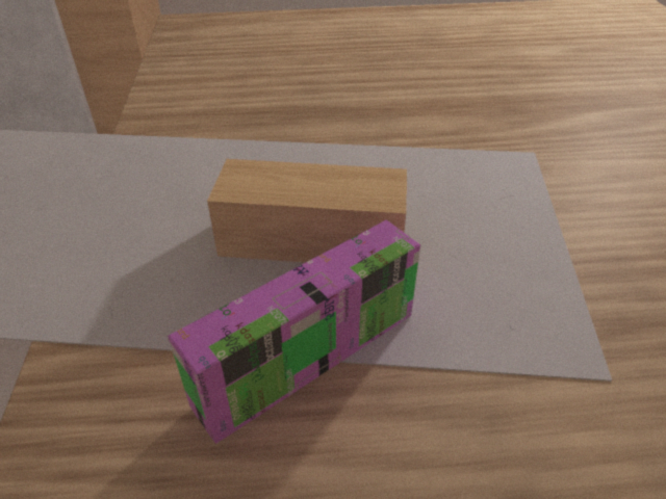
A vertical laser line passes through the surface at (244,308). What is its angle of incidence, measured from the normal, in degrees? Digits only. 0
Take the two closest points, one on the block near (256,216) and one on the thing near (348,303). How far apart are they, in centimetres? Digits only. 2.3
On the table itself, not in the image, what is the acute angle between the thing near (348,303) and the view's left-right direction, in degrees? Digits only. 38
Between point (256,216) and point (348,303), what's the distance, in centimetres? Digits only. 10.8
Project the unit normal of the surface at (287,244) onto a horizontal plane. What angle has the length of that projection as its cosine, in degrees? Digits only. 0
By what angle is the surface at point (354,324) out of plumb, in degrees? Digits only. 0
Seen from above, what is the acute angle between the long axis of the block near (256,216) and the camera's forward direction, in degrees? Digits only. 84
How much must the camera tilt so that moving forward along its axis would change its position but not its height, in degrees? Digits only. 42
